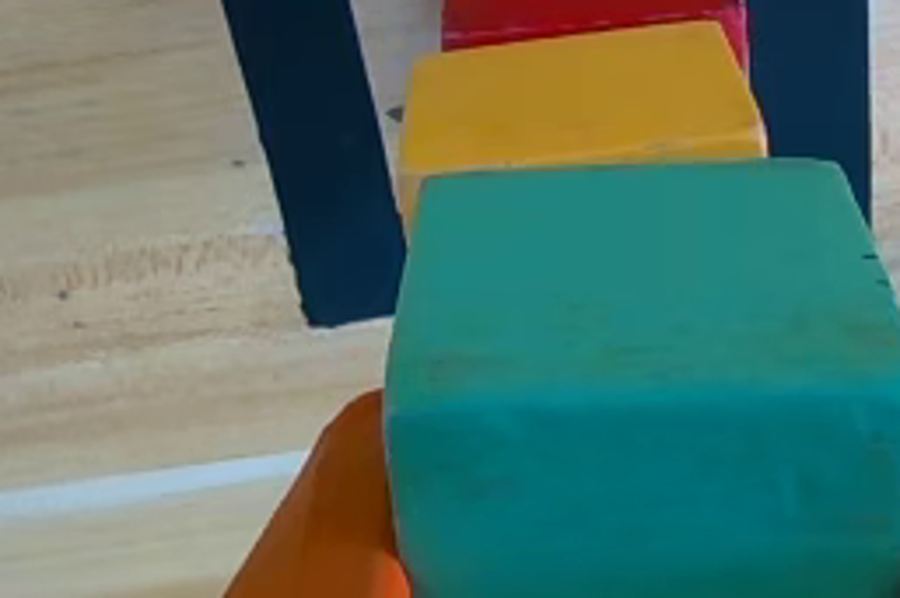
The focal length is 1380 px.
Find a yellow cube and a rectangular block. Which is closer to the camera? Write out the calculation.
Yellow cube: at (642, 92), depth ≈ 15.8 cm
Rectangular block: at (660, 407), depth ≈ 10.2 cm
Compare the depths: 10.2 < 15.8
Answer: rectangular block
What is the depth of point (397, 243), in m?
0.241
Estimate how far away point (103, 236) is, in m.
0.239
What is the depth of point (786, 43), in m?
0.224
